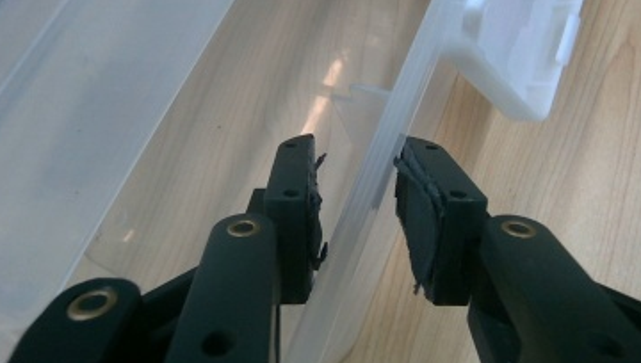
(1) If you measured straight from pixel (604, 27) to pixel (292, 216) with a ruler, what would you get?
A: 389 mm
B: 199 mm
C: 101 mm
D: 763 mm
Solution: B: 199 mm
(2) Report the point-to-point distance between pixel (56, 203) and pixel (77, 171).
Solution: 23 mm
(3) How far does the camera sit from pixel (460, 88)?
A: 195 mm
B: 560 mm
C: 115 mm
D: 330 mm
Solution: A: 195 mm
(4) Camera-to-pixel (526, 43) range?
A: 195 mm
B: 130 mm
Solution: B: 130 mm
